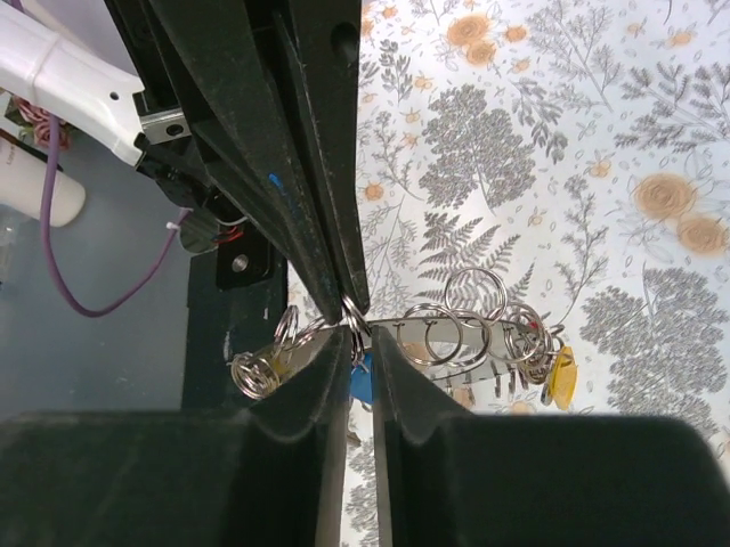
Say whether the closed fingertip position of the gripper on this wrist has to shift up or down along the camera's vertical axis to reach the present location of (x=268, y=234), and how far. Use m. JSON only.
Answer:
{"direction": "up", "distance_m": 0.035}

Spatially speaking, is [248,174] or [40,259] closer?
[248,174]

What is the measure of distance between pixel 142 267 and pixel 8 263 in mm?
306

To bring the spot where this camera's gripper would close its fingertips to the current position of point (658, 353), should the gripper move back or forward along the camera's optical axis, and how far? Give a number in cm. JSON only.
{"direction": "forward", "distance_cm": 15.6}

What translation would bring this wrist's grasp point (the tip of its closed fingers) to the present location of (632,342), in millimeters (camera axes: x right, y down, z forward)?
(190, 26, 165)

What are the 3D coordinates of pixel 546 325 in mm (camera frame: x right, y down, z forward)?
(138, 36, 341)

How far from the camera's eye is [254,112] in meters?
0.113

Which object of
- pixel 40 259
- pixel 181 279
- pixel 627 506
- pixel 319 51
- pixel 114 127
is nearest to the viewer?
pixel 627 506

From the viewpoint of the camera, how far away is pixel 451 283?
0.384 metres

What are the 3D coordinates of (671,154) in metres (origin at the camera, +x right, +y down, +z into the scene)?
(0.243, -0.099, 0.352)

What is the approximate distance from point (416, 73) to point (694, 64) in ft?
0.835

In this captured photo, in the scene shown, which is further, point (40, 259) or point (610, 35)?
point (40, 259)

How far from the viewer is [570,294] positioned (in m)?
0.343

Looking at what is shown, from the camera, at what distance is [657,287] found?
32.1cm

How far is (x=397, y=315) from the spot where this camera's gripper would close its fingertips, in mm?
246

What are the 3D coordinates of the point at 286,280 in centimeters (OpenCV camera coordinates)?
(-8.1, 0.2, 46.2)

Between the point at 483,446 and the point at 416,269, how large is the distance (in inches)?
14.71

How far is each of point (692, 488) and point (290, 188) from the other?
0.110 metres

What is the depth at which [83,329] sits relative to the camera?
1.834 ft

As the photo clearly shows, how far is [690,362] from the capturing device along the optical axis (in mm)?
297

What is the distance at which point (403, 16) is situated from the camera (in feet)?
1.766

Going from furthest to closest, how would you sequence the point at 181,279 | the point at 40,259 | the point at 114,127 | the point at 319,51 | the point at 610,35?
1. the point at 40,259
2. the point at 181,279
3. the point at 610,35
4. the point at 114,127
5. the point at 319,51

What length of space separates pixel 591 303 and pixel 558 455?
1.118 ft

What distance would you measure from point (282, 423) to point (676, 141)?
0.408m

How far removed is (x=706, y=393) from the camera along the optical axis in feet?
0.942

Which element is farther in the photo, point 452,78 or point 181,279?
point 181,279

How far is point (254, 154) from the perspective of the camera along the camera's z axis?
117mm
